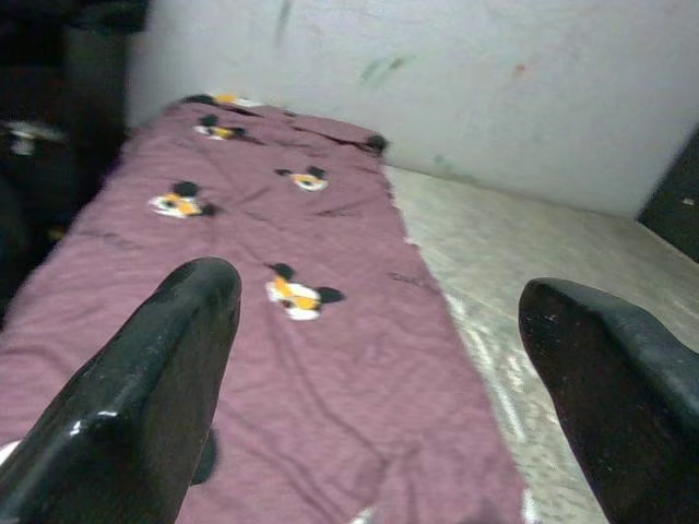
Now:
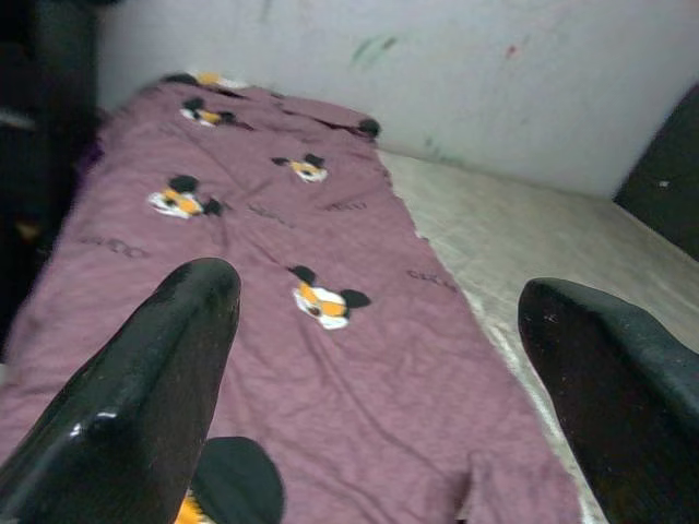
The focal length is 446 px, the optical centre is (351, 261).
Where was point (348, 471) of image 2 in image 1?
[284, 443]
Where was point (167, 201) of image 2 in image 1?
[167, 203]
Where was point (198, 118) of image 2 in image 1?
[211, 133]
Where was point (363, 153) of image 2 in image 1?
[367, 167]
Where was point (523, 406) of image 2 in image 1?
[479, 401]
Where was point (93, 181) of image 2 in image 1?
[105, 186]
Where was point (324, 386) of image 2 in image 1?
[278, 368]
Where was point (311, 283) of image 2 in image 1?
[289, 279]
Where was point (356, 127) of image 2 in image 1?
[363, 143]
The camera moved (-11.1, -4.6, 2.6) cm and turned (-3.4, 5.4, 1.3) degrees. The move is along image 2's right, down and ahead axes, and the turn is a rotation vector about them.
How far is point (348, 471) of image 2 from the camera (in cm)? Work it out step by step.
In image 1: (284, 443)
Lens distortion: small
With the camera's turn undone = (284, 443) rotated by (3.4, -5.4, -1.3) degrees = (246, 418)
Parallax in x = 246 - 348 = -102 px
Pixels from centre = 246 - 351 = -105 px
Depth = (focal length * move right - pixels from centre * move ahead) / parallax = (446 * (-11.1) - (-105) * 2.6) / (-102) = (-4950.6 - (-273)) / (-102) = -4677.6 / (-102) = 45.9 cm
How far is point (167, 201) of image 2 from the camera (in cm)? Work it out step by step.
In image 1: (167, 203)
Lens distortion: small
With the camera's turn undone = (167, 203) rotated by (3.4, -5.4, -1.3) degrees = (112, 177)
Parallax in x = 112 - 167 = -55 px
Pixels from centre = 112 - 351 = -239 px
Depth = (focal length * move right - pixels from centre * move ahead) / parallax = (446 * (-11.1) - (-239) * 2.6) / (-55) = (-4950.6 - (-621.4)) / (-55) = -4329.2 / (-55) = 78.7 cm
